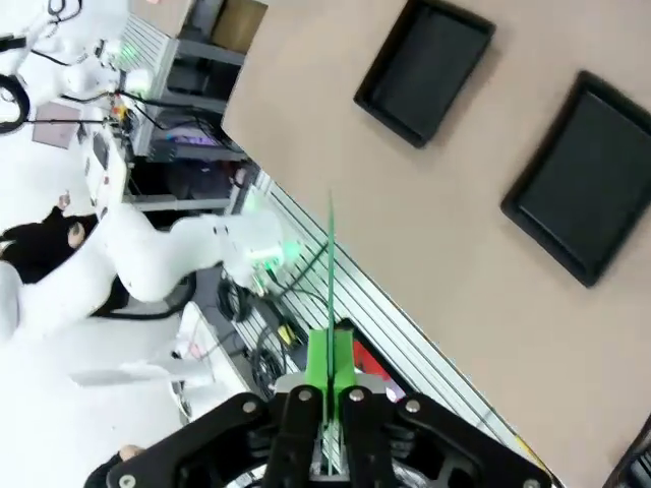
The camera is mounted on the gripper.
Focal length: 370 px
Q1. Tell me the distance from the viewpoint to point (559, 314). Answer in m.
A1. 0.354 metres

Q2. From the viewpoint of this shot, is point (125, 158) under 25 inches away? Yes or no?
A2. No

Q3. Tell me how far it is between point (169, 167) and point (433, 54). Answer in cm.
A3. 238.6 centimetres

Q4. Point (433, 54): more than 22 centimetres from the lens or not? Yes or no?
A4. Yes

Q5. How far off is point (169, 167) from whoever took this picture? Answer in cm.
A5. 240.4 centimetres

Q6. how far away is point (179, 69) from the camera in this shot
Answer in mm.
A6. 1960 millimetres

